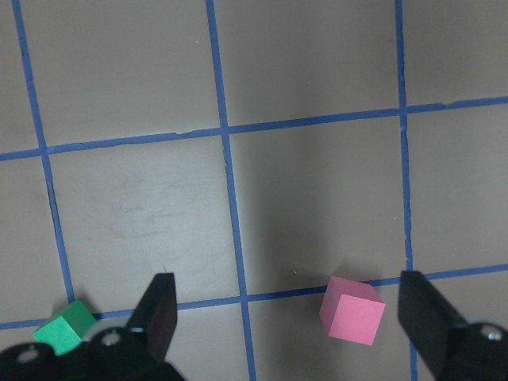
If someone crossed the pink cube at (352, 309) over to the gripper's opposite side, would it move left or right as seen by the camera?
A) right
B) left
B
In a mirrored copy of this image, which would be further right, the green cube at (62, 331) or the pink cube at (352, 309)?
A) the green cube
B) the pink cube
A
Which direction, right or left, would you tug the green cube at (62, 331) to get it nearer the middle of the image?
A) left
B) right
B
